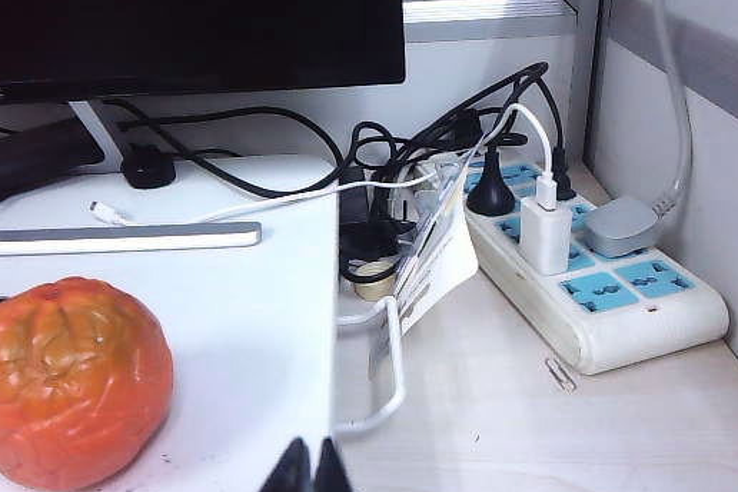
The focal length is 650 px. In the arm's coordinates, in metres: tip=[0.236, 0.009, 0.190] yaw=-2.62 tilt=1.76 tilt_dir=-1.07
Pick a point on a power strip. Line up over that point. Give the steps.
Power strip: pixel (609, 313)
Where the gripper would land: below the picture
Offset right in the picture ≈ 0.131 m
Offset up in the picture ≈ 0.248 m
Picture right, in the arm's axes = (cos(yaw), sin(yaw)) = (cos(-2.62), sin(-2.62)) = (-0.867, -0.498)
Picture up, in the arm's axes = (-sin(yaw), cos(yaw)) = (0.498, -0.867)
Move = offset right × picture right + offset up × picture up = 0.131 × (-0.867, -0.498) + 0.248 × (0.498, -0.867) = (0.010, -0.280) m
New position = tip + move = (0.236, 0.009) + (0.010, -0.280) = (0.246, -0.271) m
Length of the move = √(0.010² + (-0.280)²) = 0.280 m
Already lined up (within 0.02 m)? 0.280 ≥ 0.02, so no
